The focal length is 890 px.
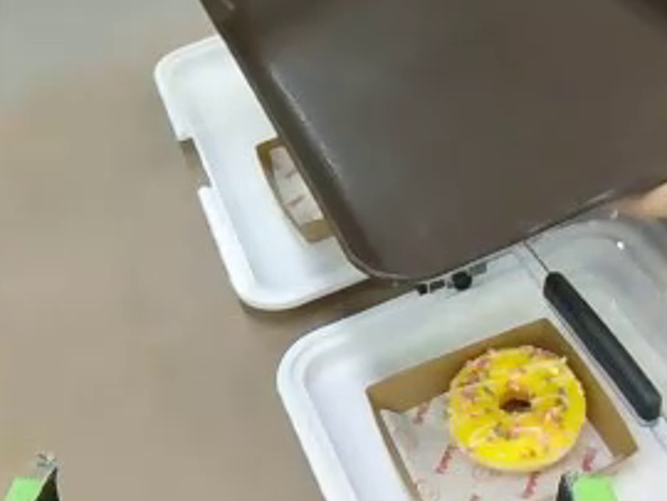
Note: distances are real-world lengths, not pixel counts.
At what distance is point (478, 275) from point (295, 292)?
0.14m

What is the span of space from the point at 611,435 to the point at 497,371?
0.09m

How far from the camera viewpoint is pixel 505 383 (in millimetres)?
598

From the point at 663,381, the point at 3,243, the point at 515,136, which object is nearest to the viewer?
the point at 515,136

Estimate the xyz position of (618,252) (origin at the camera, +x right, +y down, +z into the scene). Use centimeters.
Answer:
(22.6, 0.2, 68.7)

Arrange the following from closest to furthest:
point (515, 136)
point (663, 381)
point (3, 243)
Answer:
1. point (515, 136)
2. point (663, 381)
3. point (3, 243)

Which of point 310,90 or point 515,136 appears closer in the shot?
point 515,136

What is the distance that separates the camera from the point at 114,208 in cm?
87.2

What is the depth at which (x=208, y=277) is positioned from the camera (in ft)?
2.54

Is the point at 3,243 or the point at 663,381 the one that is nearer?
the point at 663,381

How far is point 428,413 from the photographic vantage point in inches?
24.25

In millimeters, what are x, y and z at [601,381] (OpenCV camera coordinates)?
(183, 89, 591)

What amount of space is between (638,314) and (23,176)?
0.66 meters

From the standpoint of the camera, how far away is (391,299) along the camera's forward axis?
0.68 m

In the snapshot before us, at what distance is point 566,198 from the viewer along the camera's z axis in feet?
1.54

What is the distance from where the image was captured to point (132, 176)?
2.978 feet

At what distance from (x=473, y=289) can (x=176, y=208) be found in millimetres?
317

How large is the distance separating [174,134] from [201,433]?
397 mm

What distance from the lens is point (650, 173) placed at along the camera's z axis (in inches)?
17.94

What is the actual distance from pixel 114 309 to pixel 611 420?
1.412 ft

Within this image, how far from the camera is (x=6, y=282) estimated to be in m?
0.83

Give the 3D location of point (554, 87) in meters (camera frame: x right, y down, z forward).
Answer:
(0.137, -0.100, 0.539)
